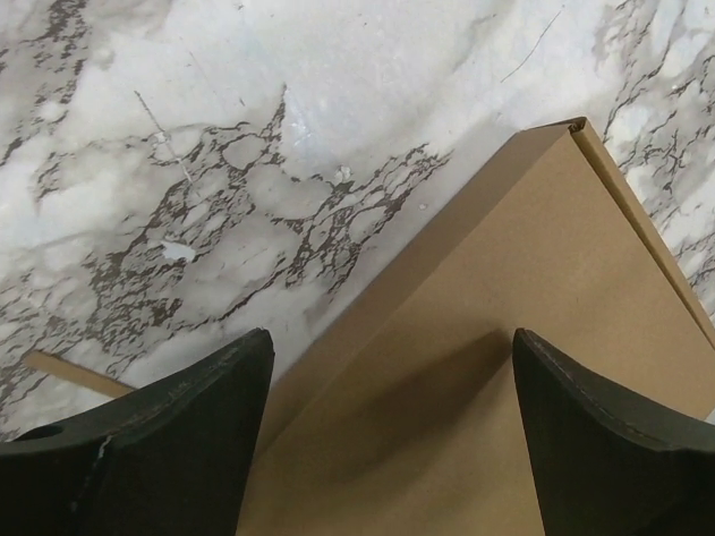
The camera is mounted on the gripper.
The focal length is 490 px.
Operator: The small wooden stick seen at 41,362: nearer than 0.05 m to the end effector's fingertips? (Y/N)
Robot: N
